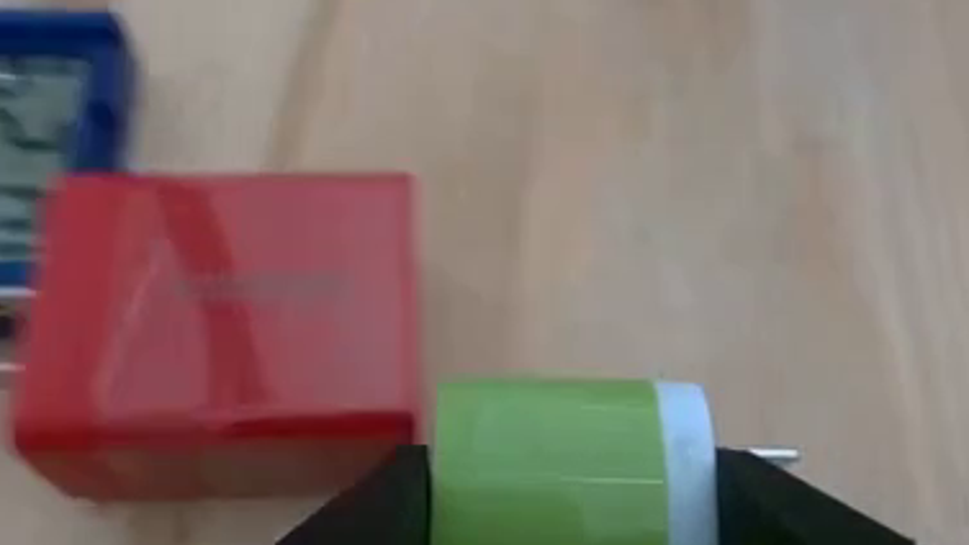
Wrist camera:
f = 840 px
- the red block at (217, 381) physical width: 54mm
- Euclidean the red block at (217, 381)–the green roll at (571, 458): 50mm
